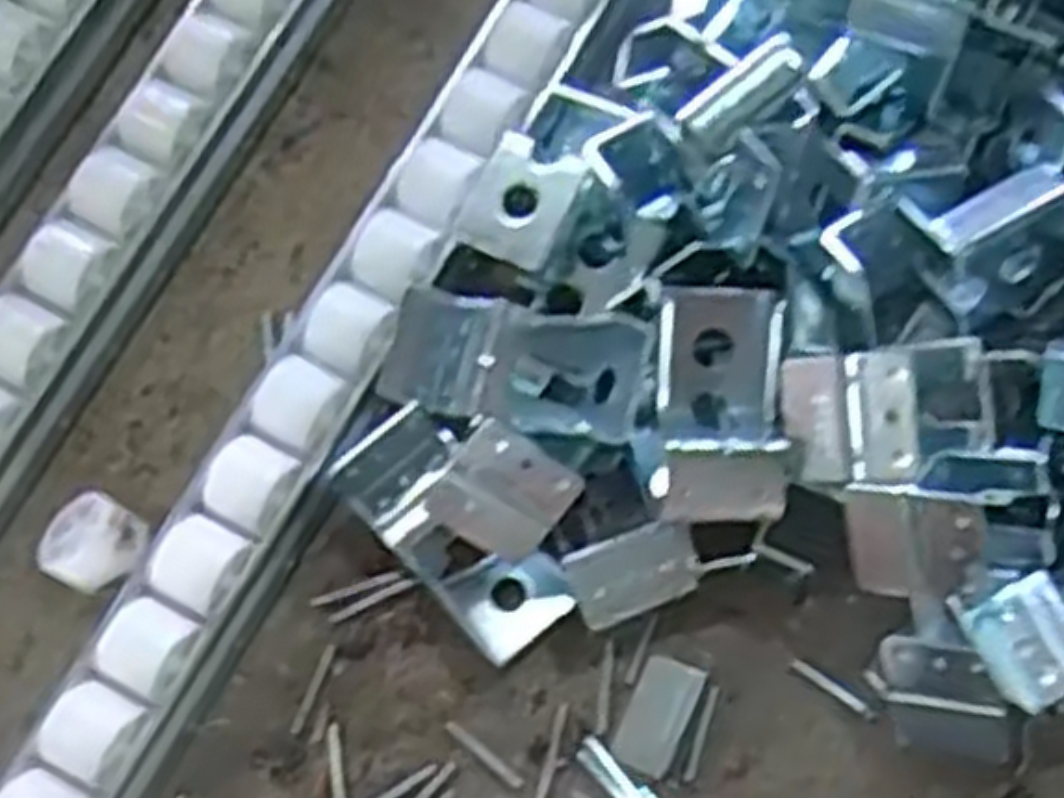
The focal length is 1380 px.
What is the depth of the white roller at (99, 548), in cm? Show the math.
Edges: (120, 503), (64, 585)
Physical size ≈ 3.9 cm
Size in the image = √((120 − 64)² + (585 − 503)²) = 99 px
Depth = focal length × physical size / size in the image = 1380 × 3.9 / 99 = 54.4 cm
